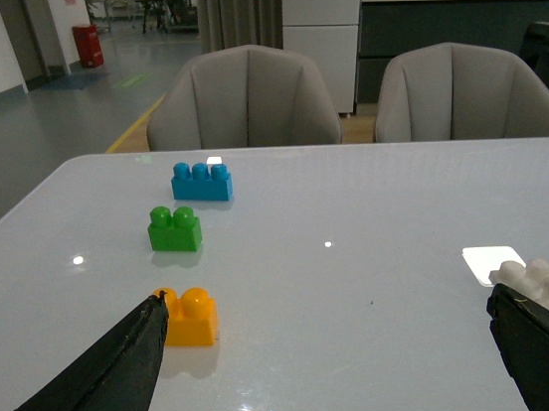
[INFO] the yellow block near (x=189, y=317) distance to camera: 38 cm
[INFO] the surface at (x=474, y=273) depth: 49 cm
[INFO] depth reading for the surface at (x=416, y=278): 48 cm
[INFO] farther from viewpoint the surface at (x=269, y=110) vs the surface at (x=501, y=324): the surface at (x=269, y=110)
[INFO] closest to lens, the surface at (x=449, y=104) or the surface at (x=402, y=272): the surface at (x=402, y=272)
